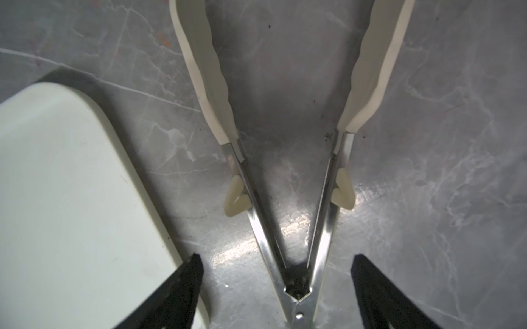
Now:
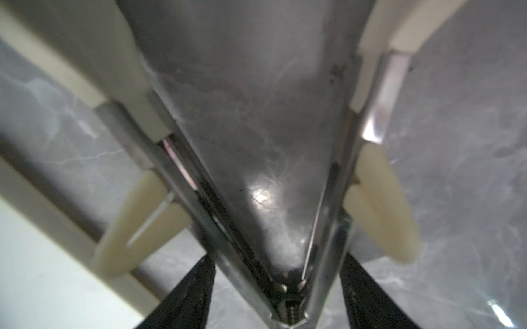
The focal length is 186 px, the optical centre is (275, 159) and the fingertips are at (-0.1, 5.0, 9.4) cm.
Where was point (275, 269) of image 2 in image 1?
[288, 262]
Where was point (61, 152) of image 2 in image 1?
[169, 168]
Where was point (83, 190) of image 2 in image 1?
[172, 193]
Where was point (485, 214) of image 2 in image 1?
[421, 222]
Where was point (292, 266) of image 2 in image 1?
[300, 260]
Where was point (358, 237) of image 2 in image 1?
[343, 237]
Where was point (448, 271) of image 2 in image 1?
[408, 268]
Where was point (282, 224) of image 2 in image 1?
[295, 224]
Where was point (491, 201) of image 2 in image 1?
[422, 214]
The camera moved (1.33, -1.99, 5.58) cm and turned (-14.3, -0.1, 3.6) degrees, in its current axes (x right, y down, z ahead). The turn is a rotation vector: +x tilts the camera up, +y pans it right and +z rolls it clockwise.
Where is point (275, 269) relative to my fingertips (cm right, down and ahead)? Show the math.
Same point in image 1: (288, 262)
Lens distortion: small
With the camera's turn undone = (288, 262) rotated by (14.3, 0.1, -3.6) degrees = (292, 207)
Parallax in y = 207 - 269 = -62 px
Pixels from centre = 207 - 159 = 48 px
Depth = (focal length · move down - pixels from centre · move ahead) / parallax = (186 · (-1.99) - 48 · 5.58) / (-62) = (-370.14 - 267.84) / (-62) = -637.98 / (-62) = 10.3 cm
Right of the camera ≈ 0.0 cm
Down from the camera ≈ 5.7 cm
Offset = (right, down, depth) - fingertips = (0.0, 5.7, 10.3) - (-0.1, 5.0, 9.4) = (0.1, 0.7, 0.9) cm
Is that point where the fingertips would close? maybe
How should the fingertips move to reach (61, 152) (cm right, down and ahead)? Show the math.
Same point in image 1: (169, 168)
Lens distortion: small
With the camera's turn undone = (169, 168) rotated by (14.3, 0.1, -3.6) degrees = (167, 128)
Parallax in x = 167 - 61 = 106 px
Pixels from centre = 167 - 275 = -108 px
Depth = (focal length · move right - pixels from centre · move ahead) / parallax = (186 · 1.33 - (-108) · 5.58) / 106 = (247.38 - (-602.64)) / 106 = 850.02 / 106 = 8.0 cm
Right of the camera = (x - centre x) · depth / focal length = (61 - 275) · 8.0 / 186 = -9.2 cm
Down from the camera = (y - centre y) · depth / focal length = (152 - 159) · 8.0 / 186 = -0.3 cm
Offset = (right, down, depth) - fingertips = (-9.2, -0.3, 8.0) - (-0.1, 5.0, 9.4) = (-9.1, -5.3, -1.4) cm
Is that point where the fingertips would close? no
